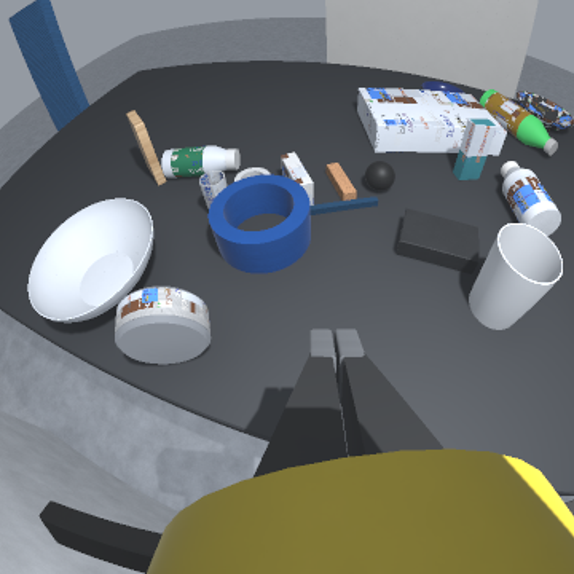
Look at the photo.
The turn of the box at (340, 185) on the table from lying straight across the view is 75 degrees.
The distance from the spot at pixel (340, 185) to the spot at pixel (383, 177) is 5 cm.
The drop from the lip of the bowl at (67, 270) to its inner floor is 5 cm.
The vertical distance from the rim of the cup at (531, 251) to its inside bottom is 9 cm.
